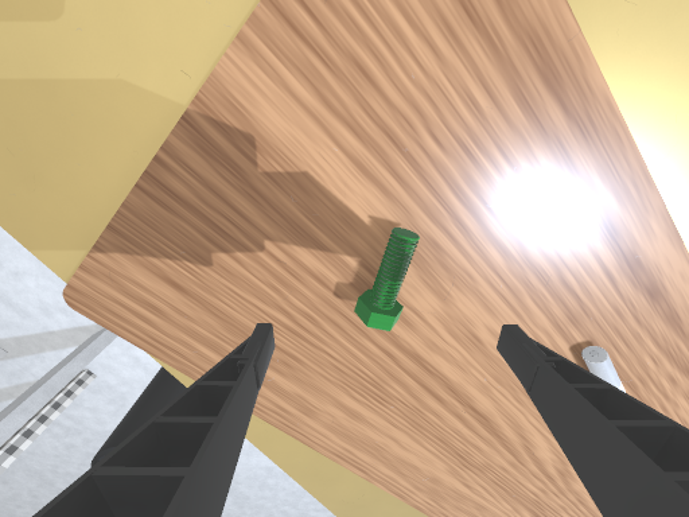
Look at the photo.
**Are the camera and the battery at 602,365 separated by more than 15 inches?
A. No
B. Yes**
A.

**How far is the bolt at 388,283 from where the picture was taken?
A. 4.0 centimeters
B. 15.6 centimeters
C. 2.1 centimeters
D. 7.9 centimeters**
B.

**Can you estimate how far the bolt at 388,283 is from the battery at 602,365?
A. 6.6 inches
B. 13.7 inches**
A.

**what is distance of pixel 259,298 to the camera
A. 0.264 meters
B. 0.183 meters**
B.

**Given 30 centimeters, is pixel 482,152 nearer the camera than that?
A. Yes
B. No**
A.

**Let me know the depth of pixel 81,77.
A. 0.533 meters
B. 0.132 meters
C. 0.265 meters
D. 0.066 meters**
B.

